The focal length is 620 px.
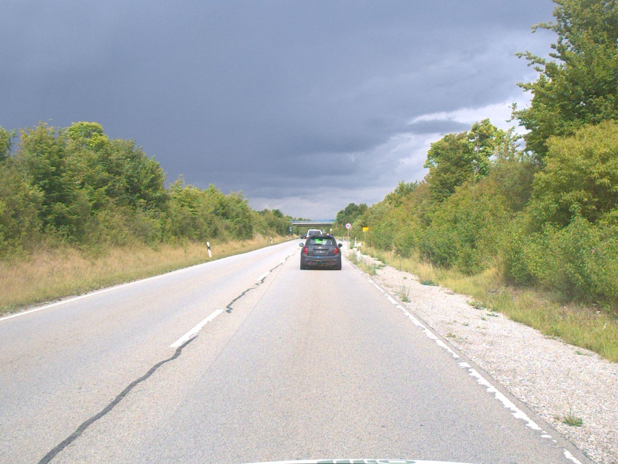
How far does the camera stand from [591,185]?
15.8 metres

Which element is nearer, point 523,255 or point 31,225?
point 523,255

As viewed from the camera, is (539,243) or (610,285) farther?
(539,243)

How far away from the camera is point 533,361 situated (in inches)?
313

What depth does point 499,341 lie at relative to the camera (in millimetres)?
9338

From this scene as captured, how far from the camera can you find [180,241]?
48.2 meters

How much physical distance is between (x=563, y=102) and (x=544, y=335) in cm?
1394

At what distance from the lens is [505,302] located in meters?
15.1

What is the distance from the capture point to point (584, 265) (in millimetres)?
12604

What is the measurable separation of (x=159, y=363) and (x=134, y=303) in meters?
6.57

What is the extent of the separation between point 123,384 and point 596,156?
1348cm

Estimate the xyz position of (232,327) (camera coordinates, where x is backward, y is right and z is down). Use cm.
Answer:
(-1023, -124, 149)

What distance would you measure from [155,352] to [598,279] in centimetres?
833

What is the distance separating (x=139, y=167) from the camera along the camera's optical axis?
142 ft

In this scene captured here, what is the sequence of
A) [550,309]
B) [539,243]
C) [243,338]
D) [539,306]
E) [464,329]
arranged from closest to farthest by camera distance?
[243,338] < [464,329] < [550,309] < [539,306] < [539,243]

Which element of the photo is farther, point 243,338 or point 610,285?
point 610,285

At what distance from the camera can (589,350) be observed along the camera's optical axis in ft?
31.2

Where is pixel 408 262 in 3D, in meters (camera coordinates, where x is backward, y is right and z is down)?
(-34.55, 5.54, 1.62)

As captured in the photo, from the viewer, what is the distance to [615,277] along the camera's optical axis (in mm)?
11340

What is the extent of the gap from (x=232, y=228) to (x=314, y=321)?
66.8 meters

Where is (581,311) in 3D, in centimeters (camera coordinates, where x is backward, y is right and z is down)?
(-1228, 546, 151)

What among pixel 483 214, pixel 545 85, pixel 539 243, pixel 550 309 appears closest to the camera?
pixel 550 309

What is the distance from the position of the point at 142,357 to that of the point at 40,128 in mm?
25508
